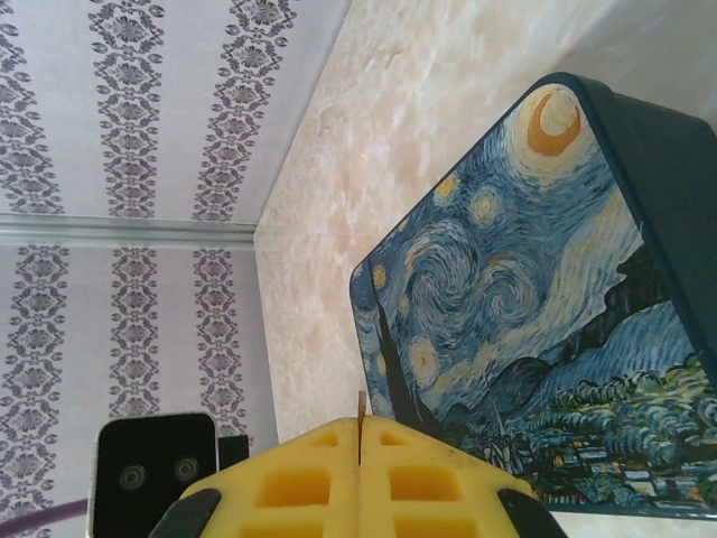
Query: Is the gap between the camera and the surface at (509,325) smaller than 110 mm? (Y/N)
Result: N.
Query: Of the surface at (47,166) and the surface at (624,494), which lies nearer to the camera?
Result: The surface at (624,494).
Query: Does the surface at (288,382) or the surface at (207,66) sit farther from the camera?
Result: The surface at (288,382).
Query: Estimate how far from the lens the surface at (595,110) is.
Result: 127 mm.
